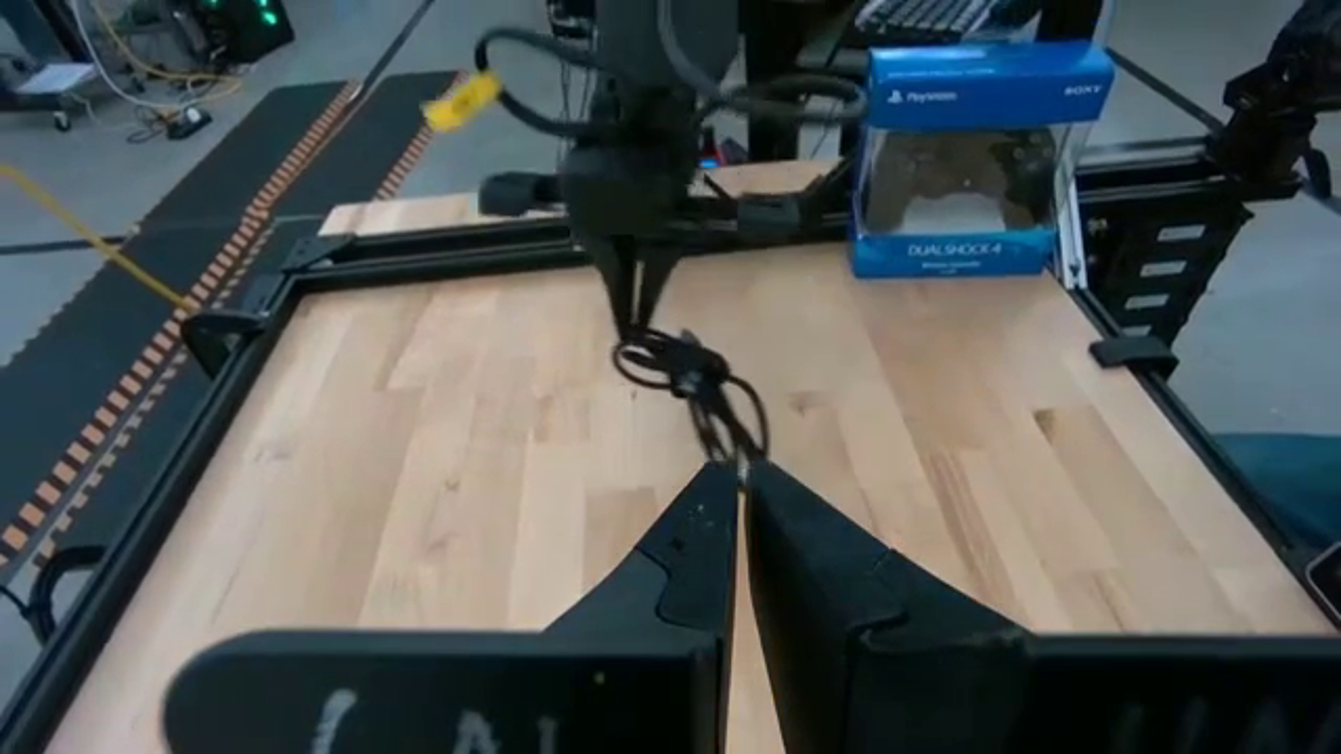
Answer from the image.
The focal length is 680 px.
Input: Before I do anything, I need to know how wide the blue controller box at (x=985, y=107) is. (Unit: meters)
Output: 0.173m
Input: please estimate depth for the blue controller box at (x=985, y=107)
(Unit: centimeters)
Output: 51.3cm
